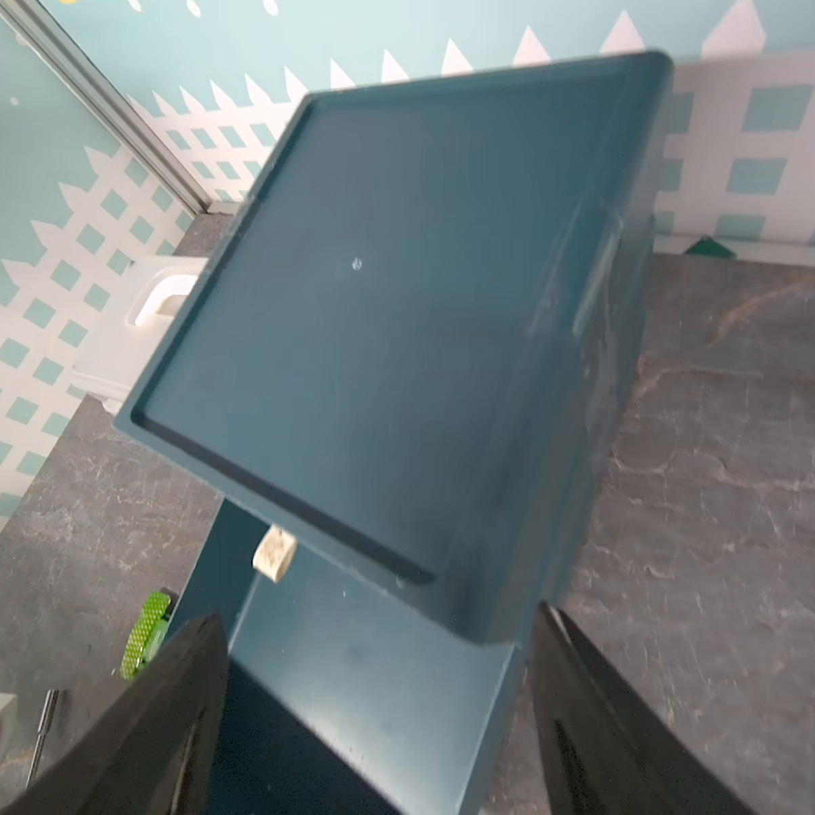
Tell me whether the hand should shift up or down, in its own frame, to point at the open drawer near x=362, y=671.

Down.

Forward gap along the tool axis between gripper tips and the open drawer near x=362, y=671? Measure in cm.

11.1 cm.

